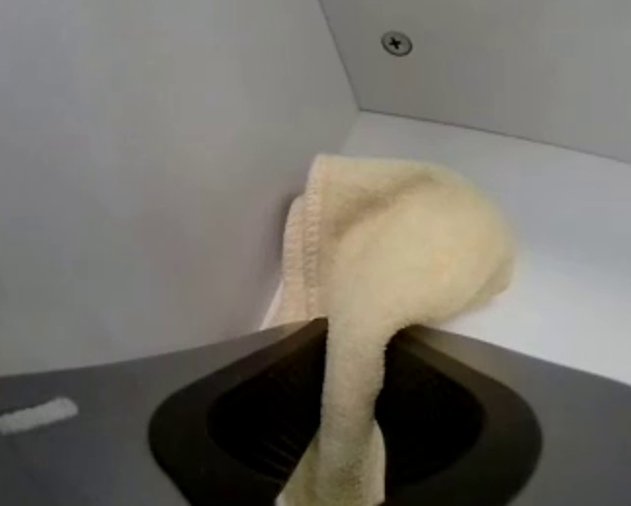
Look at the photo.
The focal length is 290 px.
Question: the spot at (x=335, y=83) vs the spot at (x=126, y=174), which is further away
Options: the spot at (x=335, y=83) | the spot at (x=126, y=174)
Answer: the spot at (x=335, y=83)

Question: Roughly how far is the spot at (x=567, y=274) from the spot at (x=506, y=170) in the actual scene?
Options: 3 cm | 2 cm | 6 cm | 4 cm
Answer: 6 cm

Question: i need the depth for the spot at (x=495, y=122)
Options: 23 cm | 41 cm | 73 cm | 13 cm
Answer: 13 cm

